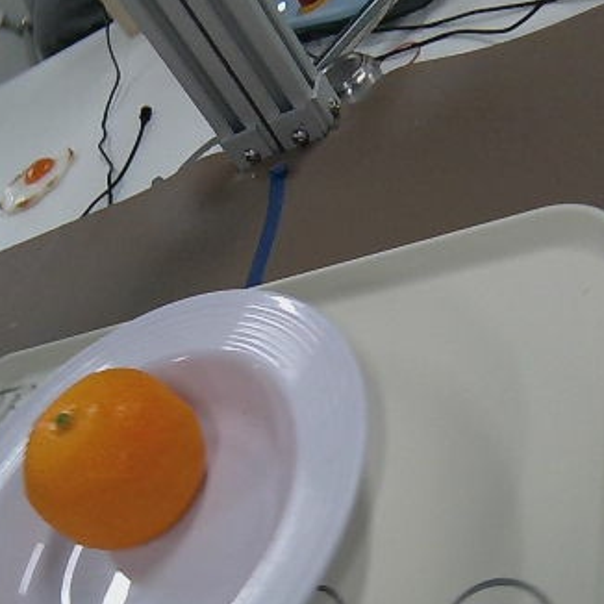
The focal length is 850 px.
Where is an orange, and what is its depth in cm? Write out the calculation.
Position in the image: (117, 447)
Edge pixels: (51, 526), (180, 397)
Apparent span = √((180 - 51)² + (526 - 397)²) = 182 px
Real span ≈ 7.3 cm
Distance = focal length × real span / apparent span = 850 × 7.3 / 182 = 34.1 cm
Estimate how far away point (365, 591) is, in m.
0.289
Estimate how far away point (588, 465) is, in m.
0.272
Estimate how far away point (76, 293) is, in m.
0.529
